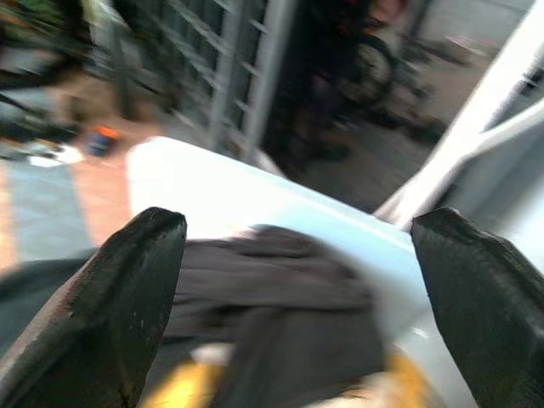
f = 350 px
Figure out the depth difference between pixel x=64, y=209 and the closer black garment near x=280, y=285
=> 761 mm.
Tell me the distance between the camera and pixel x=489, y=279.
=> 69 mm.
Depth reading at pixel x=129, y=303?
=> 65 mm.
does pixel x=56, y=144 exceed 600 mm in distance from the camera
Reply YES or NO.
=> YES.
Does pixel x=162, y=188 appear closer to the camera than pixel x=242, y=338 in this picture? Reply YES or NO.
=> NO.
Find the distance between pixel x=41, y=248 and the camera.
=> 925 mm.
